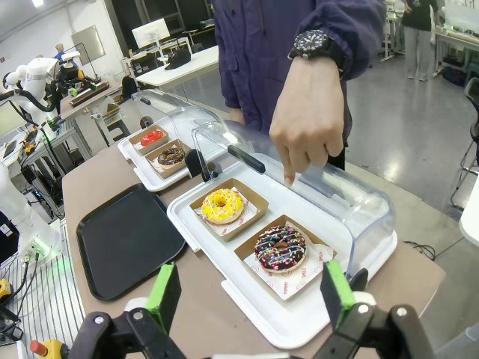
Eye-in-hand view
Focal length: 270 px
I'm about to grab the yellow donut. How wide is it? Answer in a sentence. The yellow donut is approximately 9.1 cm in width.
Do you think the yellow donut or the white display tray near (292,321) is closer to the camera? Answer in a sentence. Looking at the yellow donut and the white display tray near (292,321), the camera sits closer to the white display tray.
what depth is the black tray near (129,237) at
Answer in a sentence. The estimated depth of the black tray near (129,237) from the camera is 62.7 cm.
